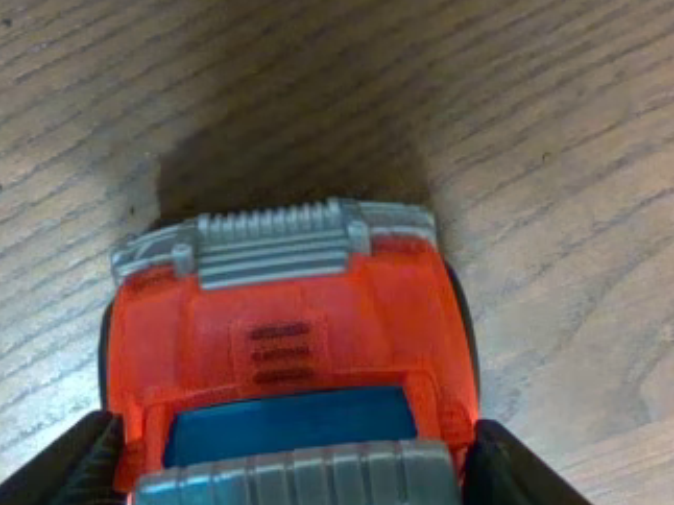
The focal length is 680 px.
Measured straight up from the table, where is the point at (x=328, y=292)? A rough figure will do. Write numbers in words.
four centimetres
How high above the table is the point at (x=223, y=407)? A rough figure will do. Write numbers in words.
five centimetres
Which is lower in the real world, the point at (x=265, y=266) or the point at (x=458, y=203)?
the point at (x=458, y=203)
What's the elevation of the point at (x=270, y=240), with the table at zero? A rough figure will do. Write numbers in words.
three centimetres
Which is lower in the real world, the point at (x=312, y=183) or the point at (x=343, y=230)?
the point at (x=312, y=183)
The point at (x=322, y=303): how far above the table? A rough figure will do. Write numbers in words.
four centimetres
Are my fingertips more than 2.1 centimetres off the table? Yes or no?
yes
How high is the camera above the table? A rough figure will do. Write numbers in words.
thirteen centimetres
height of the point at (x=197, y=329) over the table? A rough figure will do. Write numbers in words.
four centimetres
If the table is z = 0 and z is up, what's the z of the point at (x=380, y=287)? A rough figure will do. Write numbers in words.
four centimetres
